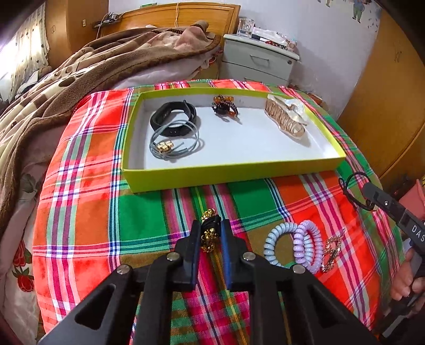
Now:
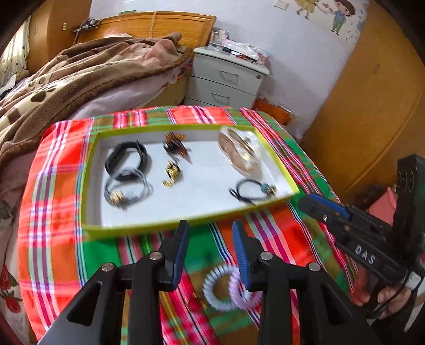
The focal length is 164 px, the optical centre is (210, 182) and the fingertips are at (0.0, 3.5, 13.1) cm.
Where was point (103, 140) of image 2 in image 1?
[147, 101]
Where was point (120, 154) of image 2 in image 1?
[167, 112]
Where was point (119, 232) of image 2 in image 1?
[167, 180]
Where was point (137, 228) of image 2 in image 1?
[193, 171]
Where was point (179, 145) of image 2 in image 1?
[229, 104]
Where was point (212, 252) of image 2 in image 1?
[271, 209]
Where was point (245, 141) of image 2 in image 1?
[291, 107]
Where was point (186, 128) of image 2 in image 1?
[233, 93]
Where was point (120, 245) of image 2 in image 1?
[165, 198]
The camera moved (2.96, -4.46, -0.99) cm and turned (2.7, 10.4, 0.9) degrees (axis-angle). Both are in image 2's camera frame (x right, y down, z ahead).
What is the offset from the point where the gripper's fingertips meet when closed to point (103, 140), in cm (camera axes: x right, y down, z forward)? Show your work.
In image 1: (147, 101)
Lens distortion: too large to triangulate
Depth by eye ≈ 20.2 cm
Right of the camera ≈ -16.0 cm
Down from the camera ≈ -6.3 cm
From the fingertips = (right, down, depth) - fingertips = (-16.0, -6.3, 20.2) - (0.0, 3.5, 13.1) = (-16.0, -9.8, 7.1) cm
Would the fingertips close on that exact spot? no
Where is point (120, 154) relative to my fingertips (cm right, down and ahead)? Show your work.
In image 1: (167, 112)
Lens distortion: too large to triangulate
Depth by eye ≈ 20.3 cm
Right of the camera ≈ -12.5 cm
Down from the camera ≈ -4.0 cm
From the fingertips = (right, down, depth) - fingertips = (-12.5, -4.0, 20.3) - (0.0, 3.5, 13.1) = (-12.5, -7.5, 7.2) cm
Would the fingertips close on that exact spot? no
